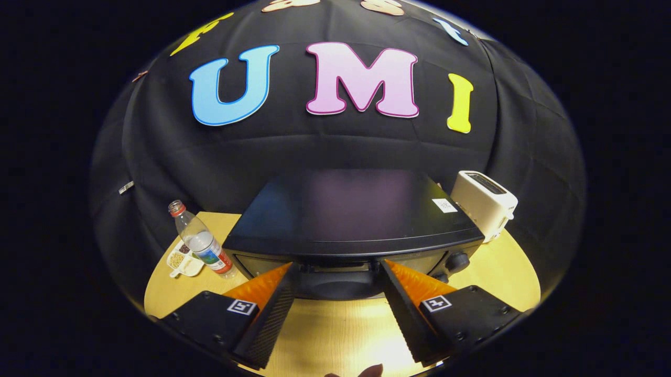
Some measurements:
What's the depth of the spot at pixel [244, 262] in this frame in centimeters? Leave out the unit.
16.6
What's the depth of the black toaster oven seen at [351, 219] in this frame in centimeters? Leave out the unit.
19.6
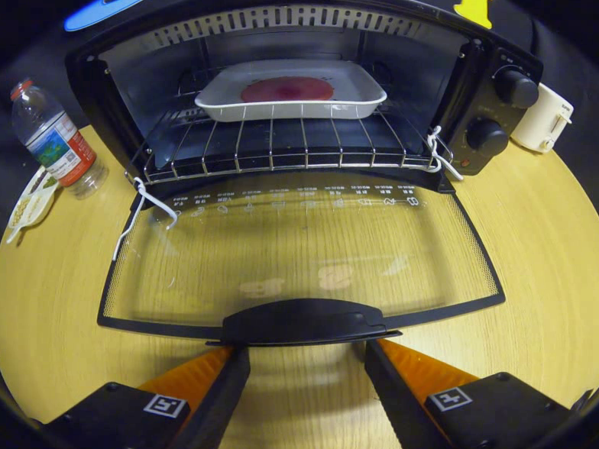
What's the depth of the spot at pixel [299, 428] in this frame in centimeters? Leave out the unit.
10.7
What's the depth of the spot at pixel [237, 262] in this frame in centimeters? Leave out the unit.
17.5
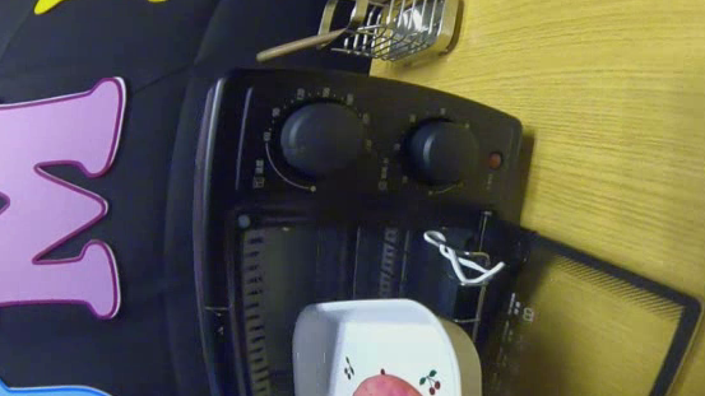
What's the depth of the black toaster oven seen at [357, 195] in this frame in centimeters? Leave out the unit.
19.9
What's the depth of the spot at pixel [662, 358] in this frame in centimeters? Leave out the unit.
15.5
